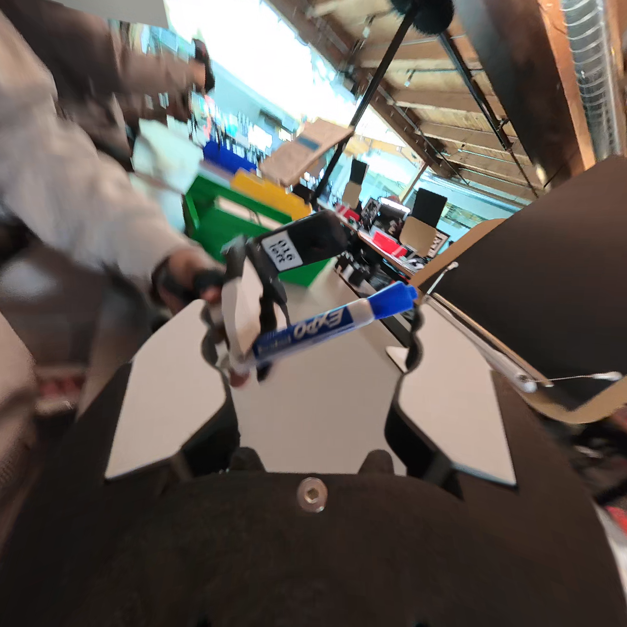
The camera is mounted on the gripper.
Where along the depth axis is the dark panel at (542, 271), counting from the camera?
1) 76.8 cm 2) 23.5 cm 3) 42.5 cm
3
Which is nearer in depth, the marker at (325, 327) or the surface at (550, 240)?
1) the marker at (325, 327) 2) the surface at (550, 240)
1
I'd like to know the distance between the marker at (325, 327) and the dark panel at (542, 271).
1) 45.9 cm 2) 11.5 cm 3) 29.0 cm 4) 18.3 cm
1
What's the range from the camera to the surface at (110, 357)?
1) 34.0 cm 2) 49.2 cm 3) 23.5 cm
3
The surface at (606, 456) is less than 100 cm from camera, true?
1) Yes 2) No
2
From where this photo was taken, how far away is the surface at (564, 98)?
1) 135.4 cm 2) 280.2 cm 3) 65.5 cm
2
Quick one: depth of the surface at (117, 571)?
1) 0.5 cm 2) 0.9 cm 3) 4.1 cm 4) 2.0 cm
3
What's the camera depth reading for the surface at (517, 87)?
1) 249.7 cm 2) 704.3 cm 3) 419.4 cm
1
